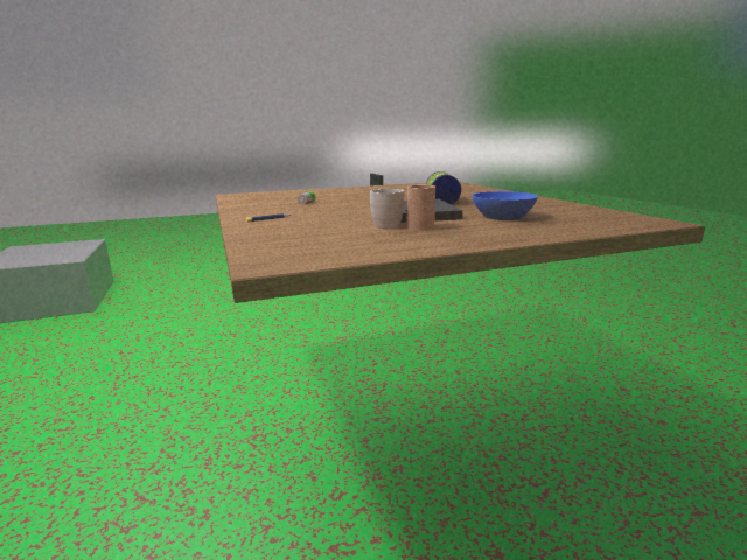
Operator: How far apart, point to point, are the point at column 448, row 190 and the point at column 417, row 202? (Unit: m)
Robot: 0.287 m
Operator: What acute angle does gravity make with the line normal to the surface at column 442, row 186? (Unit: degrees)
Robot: 90 degrees
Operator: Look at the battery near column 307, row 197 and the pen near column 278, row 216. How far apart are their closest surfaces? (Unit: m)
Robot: 0.157 m
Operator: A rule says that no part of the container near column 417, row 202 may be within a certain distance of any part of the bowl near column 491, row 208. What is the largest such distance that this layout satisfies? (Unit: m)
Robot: 0.107 m
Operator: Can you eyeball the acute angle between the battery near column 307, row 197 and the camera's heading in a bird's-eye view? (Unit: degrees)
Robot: 18 degrees
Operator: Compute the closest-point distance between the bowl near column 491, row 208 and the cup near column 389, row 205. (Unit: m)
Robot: 0.150 m
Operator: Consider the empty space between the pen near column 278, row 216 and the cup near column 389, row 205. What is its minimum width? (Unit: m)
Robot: 0.197 m
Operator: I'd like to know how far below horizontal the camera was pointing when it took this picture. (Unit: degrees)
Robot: 18 degrees
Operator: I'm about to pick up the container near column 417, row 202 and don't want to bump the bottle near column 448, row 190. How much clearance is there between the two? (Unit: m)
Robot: 0.227 m
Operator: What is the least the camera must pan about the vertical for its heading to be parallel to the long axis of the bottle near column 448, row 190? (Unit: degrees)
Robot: 0 degrees
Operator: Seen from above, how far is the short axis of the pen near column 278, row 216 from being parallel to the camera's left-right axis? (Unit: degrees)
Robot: 57 degrees
